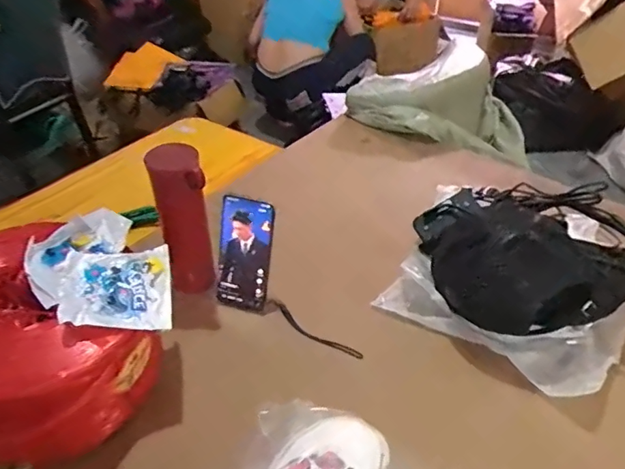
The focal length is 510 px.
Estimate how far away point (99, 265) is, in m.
0.565
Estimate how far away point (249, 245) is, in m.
0.683
